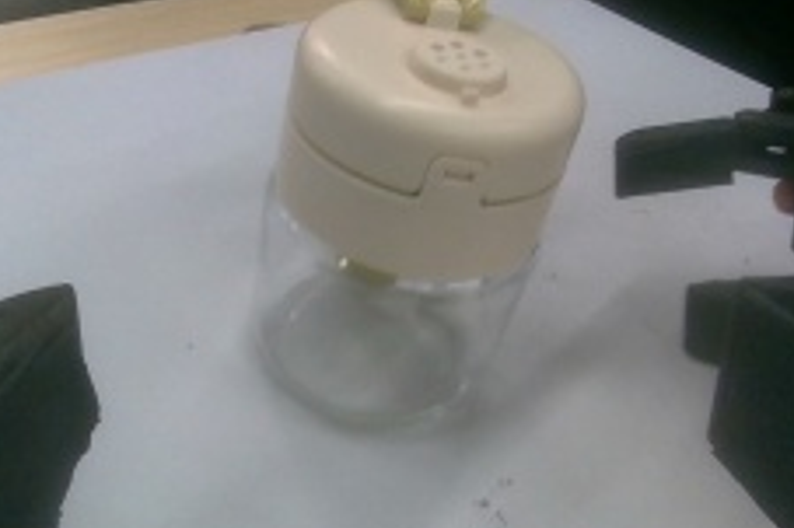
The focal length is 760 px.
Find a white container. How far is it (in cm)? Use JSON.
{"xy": [435, 99], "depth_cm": 17.8}
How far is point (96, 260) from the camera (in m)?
0.285
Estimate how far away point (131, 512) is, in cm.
21.4
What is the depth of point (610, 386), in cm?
28.2
